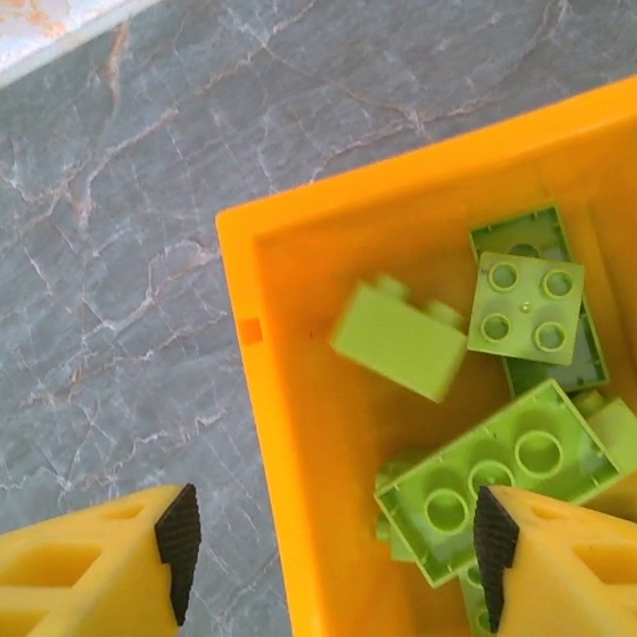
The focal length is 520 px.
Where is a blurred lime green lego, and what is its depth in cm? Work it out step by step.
Location: (398, 340)
Opposite edges: (347, 308), (460, 364)
Apparent size = sqrt((460 - 347)**2 + (364 - 308)**2) = 126 px
True size ~ 3.4 cm
Depth = focal length * true size / apparent size = 520 * 3.4 / 126 = 14.0 cm
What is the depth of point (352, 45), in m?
0.220
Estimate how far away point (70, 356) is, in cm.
25.4
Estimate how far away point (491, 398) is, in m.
0.192
